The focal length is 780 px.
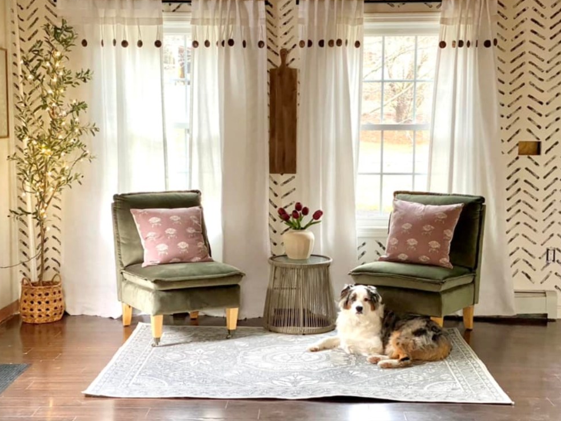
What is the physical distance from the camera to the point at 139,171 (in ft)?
18.9

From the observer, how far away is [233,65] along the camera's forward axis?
5.65 m

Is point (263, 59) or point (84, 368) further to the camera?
point (263, 59)

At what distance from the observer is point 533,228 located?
580 centimetres

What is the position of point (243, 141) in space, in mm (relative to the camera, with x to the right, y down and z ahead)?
(-273, -501, 5702)

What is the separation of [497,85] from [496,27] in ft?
1.36

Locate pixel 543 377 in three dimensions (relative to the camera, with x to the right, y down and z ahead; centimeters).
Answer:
(149, 94, 442)

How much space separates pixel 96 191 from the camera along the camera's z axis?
5.74 metres

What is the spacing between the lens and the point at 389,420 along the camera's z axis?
3.76 m

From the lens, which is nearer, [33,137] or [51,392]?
[51,392]

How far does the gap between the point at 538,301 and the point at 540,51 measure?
182 centimetres

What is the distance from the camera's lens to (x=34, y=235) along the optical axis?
5862 mm

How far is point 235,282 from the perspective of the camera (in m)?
5.05

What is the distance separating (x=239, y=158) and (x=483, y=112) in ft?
5.88

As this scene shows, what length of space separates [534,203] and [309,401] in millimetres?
2684

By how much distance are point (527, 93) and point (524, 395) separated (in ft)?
8.11

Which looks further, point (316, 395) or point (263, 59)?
point (263, 59)

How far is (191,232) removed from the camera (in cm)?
531

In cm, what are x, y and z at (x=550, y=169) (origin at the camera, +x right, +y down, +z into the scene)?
(198, -30, 574)

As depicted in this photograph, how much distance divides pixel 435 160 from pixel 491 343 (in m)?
1.40

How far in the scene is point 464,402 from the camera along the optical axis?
3989mm
